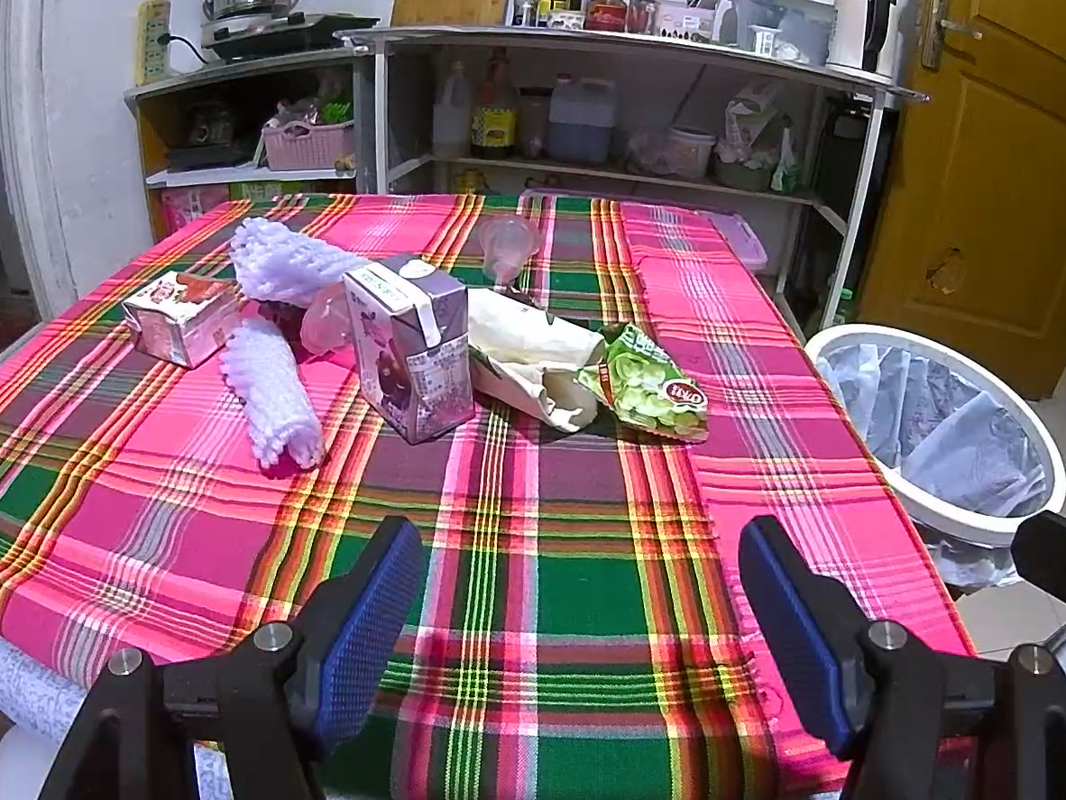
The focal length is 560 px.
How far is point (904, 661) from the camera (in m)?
0.064
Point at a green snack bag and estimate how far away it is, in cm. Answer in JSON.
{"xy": [650, 382], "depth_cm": 25.7}
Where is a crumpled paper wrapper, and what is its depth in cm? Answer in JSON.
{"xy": [537, 360], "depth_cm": 25.3}
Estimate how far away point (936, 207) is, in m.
1.092
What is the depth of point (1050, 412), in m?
1.264
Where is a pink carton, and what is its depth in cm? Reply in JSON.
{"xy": [181, 317], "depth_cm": 26.8}
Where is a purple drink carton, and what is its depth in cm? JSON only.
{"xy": [411, 360], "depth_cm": 21.8}
